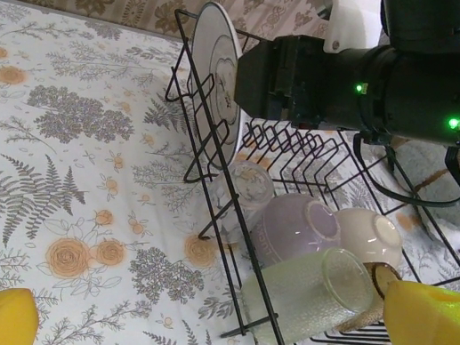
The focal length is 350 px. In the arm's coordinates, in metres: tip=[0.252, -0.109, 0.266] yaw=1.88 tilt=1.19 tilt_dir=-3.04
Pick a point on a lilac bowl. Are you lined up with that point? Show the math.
Lilac bowl: pixel (296, 227)
Going straight down, the gripper lands: below the picture
Error right in the picture ~ 0.203 m
Error up in the picture ~ 0.168 m
Picture right, in the arm's axes = (cos(yaw), sin(yaw)) = (cos(1.88), sin(1.88)) = (-0.304, 0.953)
Picture up, in the arm's axes = (-sin(yaw), cos(yaw)) = (-0.953, -0.304)
Move = error right * picture right + error up * picture up = 0.203 * (-0.304, 0.953) + 0.168 * (-0.953, -0.304) = (-0.222, 0.142) m
Goal = tip + move = (0.252, -0.109) + (-0.222, 0.142) = (0.030, 0.033) m
Length of the move = sqrt((-0.222)**2 + 0.142**2) = 0.264 m
Lined up (within 0.02 m)? 0.264 >= 0.02, so no
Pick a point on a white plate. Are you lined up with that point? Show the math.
White plate: pixel (217, 52)
Going straight down, the gripper lands: below the picture
Error right in the picture ~ 0.066 m
Error up in the picture ~ 0.314 m
Picture right, in the arm's axes = (cos(yaw), sin(yaw)) = (cos(1.88), sin(1.88)) = (-0.304, 0.953)
Picture up, in the arm's axes = (-sin(yaw), cos(yaw)) = (-0.953, -0.304)
Move = error right * picture right + error up * picture up = 0.066 * (-0.304, 0.953) + 0.314 * (-0.953, -0.304) = (-0.319, -0.033) m
Goal = tip + move = (0.252, -0.109) + (-0.319, -0.033) = (-0.067, -0.142) m
Length of the move = sqrt((-0.319)**2 + (-0.033)**2) = 0.321 m
Lined up (within 0.02 m)? 0.321 >= 0.02, so no
